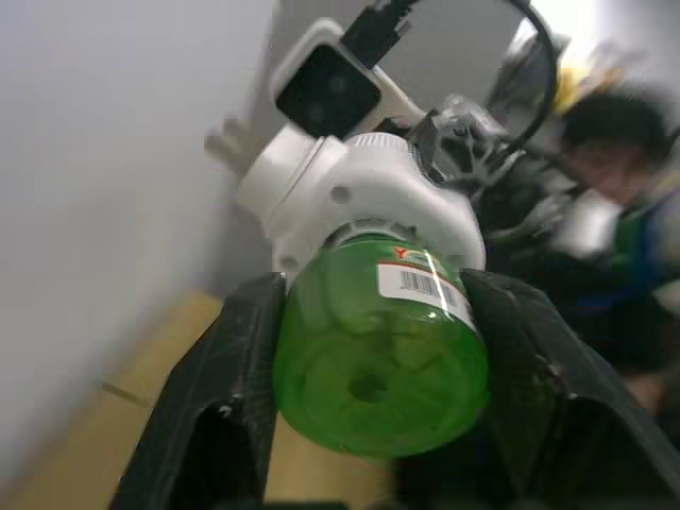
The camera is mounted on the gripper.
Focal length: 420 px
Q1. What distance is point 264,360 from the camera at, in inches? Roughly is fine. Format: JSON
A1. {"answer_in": 3}

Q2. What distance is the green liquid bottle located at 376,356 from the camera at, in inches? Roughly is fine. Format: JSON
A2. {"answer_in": 3}

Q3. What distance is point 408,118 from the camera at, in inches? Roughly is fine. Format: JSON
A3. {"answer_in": 8}

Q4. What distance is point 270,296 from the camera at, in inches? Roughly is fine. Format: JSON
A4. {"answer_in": 3}

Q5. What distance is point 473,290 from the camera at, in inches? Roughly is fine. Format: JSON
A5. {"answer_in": 3}

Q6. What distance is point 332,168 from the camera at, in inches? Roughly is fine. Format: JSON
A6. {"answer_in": 5}

